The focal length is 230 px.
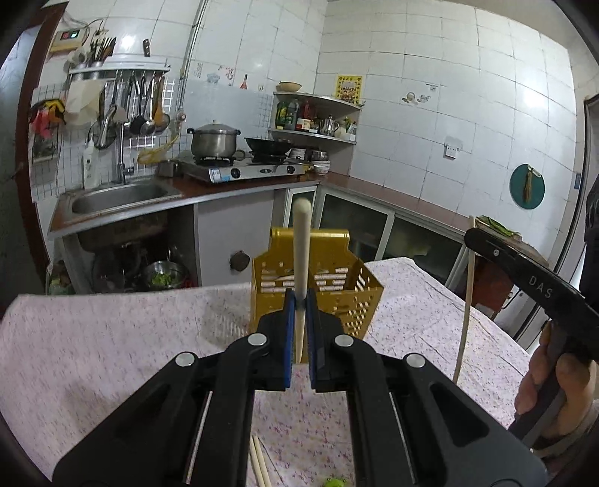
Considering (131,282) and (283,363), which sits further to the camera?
(131,282)

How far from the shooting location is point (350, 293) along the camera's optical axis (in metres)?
0.248

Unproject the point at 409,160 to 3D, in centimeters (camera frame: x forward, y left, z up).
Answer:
(165.8, -89.5, 64.5)

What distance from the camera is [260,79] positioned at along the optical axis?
1470mm

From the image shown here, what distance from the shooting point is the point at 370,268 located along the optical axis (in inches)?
21.88

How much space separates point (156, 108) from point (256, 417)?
137.1cm

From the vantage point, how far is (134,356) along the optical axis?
0.227 meters

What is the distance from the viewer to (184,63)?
962mm

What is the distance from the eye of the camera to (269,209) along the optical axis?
4.485ft

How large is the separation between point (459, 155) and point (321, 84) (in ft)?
4.724

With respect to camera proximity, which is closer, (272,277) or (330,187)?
(272,277)

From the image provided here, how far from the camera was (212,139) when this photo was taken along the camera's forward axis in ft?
3.342

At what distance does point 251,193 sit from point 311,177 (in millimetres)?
563

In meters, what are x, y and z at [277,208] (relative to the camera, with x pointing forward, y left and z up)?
(1.394, 0.132, 0.185)

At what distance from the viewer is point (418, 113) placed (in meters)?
1.483

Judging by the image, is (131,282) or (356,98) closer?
(131,282)

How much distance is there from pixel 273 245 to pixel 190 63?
4.751 feet
